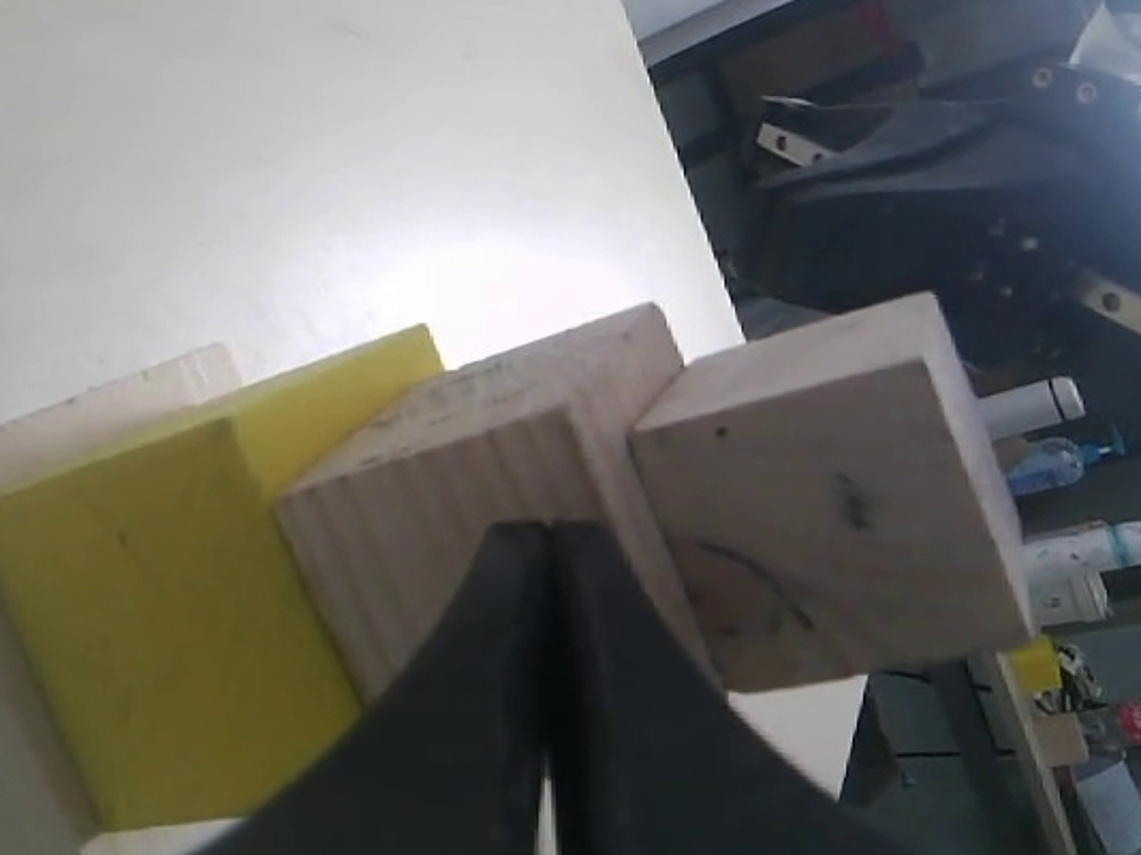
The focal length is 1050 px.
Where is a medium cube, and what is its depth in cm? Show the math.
Position in the image: (475, 475)
Edges: (287, 536), (644, 496)
Size in the image = √((644 - 287)² + (536 - 496)²) = 359 px
True size ≈ 5.2 cm
Distance from the camera = focal length × true size / size in the image = 1050 × 5.2 / 359 = 15.2 cm
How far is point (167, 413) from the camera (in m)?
0.218
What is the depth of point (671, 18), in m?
1.235
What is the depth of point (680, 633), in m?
0.140
